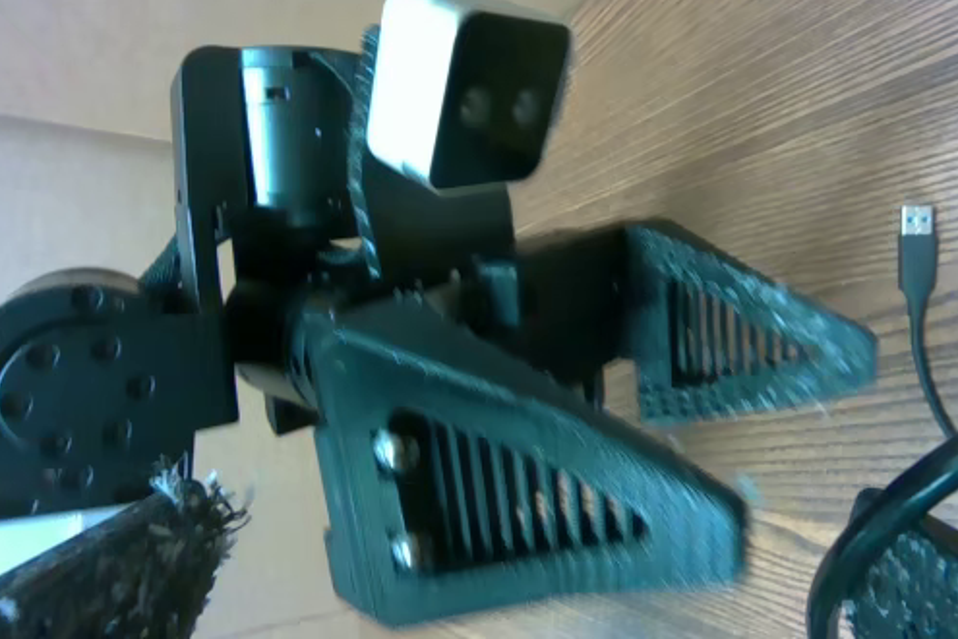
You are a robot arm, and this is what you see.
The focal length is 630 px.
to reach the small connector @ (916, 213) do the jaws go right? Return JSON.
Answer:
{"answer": true}
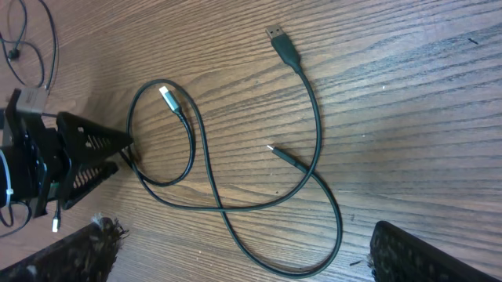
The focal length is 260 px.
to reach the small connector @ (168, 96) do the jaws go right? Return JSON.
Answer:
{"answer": false}
